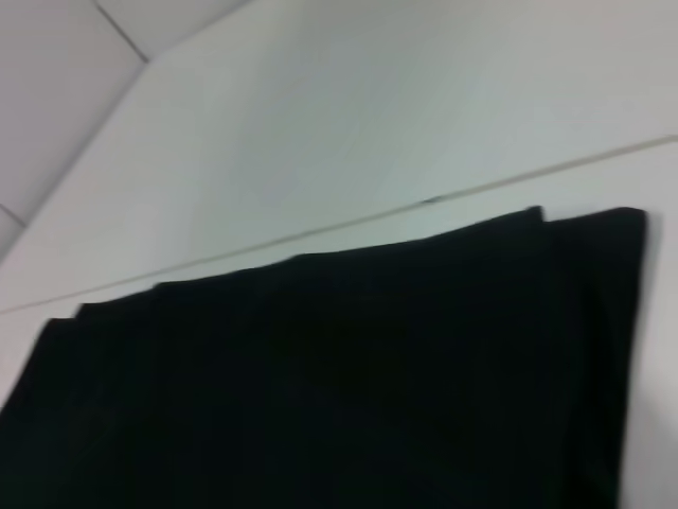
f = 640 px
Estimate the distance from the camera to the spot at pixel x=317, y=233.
50 cm.

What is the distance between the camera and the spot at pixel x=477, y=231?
39 cm.

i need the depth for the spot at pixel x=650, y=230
33 cm.

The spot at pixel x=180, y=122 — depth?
87 cm.

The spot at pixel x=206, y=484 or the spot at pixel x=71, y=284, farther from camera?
The spot at pixel x=71, y=284.

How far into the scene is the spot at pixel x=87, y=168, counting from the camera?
98 cm.

